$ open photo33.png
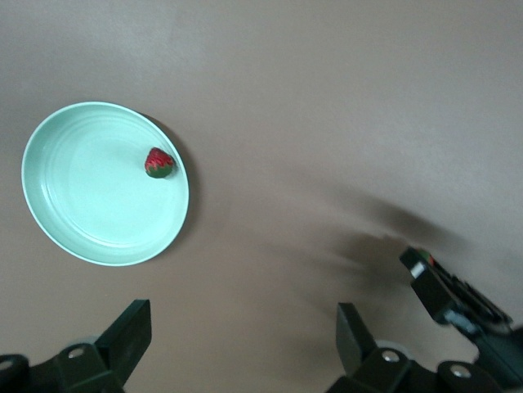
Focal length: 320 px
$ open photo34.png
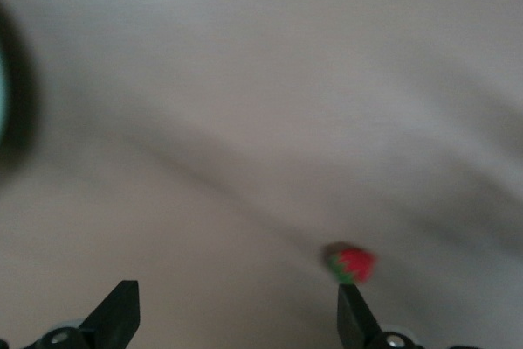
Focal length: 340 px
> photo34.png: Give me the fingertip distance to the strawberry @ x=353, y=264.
roughly 13.0 cm
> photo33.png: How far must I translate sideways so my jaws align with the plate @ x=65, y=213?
My estimate is 24.3 cm left.
